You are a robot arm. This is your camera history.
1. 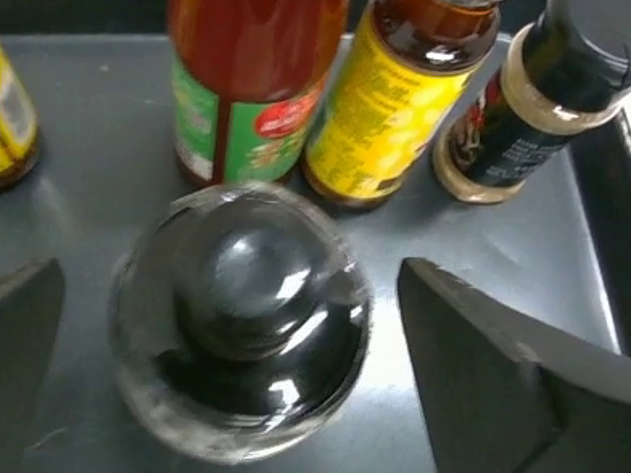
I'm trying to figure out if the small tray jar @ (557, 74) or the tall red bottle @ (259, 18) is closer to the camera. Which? The tall red bottle.
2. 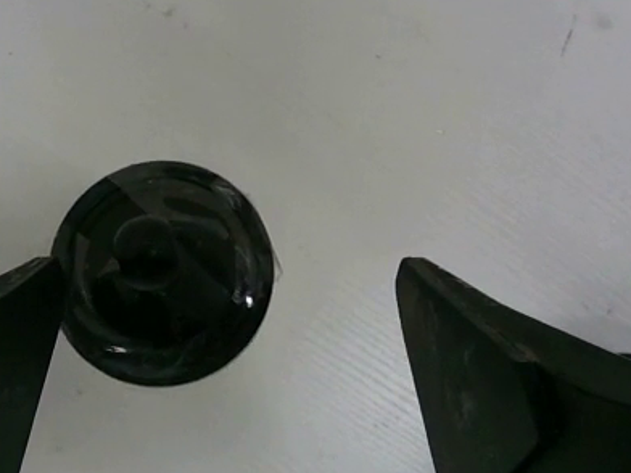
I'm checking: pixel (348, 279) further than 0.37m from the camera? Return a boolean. False
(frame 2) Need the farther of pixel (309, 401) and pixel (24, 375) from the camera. Pixel (309, 401).
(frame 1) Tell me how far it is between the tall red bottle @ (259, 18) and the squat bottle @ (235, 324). 0.078m.
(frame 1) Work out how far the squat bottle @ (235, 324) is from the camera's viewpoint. 0.116m.
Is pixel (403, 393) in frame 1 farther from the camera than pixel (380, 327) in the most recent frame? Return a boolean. False
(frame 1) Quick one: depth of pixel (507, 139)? 0.230m.
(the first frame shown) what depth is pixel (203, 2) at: 0.152m.
